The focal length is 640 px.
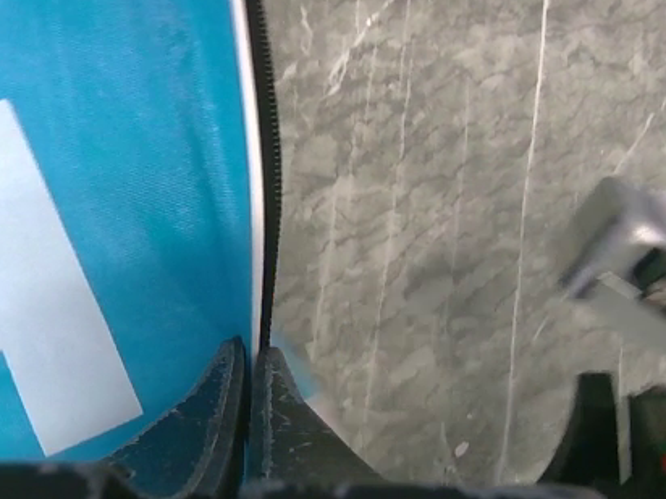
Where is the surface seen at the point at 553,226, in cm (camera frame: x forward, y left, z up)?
(32.4, -10.9, 1.1)

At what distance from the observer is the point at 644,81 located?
36.2cm

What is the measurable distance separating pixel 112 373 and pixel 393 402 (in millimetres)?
132

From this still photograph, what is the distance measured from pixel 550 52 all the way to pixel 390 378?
18.4 centimetres

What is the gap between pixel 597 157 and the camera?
342mm

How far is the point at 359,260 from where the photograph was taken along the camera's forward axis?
0.270 metres

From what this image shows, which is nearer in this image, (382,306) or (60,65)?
(60,65)

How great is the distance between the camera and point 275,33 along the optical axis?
258 millimetres

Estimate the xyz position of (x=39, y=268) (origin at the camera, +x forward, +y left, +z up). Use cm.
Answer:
(18.2, 8.7, -0.6)

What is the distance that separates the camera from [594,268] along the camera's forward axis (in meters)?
0.155

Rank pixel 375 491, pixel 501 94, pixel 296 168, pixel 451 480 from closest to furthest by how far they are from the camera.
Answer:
pixel 375 491 < pixel 296 168 < pixel 451 480 < pixel 501 94

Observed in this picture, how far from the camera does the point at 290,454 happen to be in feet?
0.269

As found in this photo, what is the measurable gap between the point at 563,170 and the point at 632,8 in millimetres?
107

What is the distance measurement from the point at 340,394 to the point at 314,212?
0.251 feet

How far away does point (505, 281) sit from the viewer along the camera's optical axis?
1.009 feet

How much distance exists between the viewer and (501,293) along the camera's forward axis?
30.6 cm

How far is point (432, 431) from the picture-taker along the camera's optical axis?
28.3cm

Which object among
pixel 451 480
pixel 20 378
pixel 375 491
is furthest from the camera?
pixel 451 480

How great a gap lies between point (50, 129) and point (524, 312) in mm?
228

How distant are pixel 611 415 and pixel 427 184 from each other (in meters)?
0.133

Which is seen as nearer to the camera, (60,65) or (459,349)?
(60,65)

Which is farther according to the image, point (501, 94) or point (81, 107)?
point (501, 94)

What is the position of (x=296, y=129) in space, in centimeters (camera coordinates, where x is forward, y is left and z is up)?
(25.9, 1.5, 4.8)
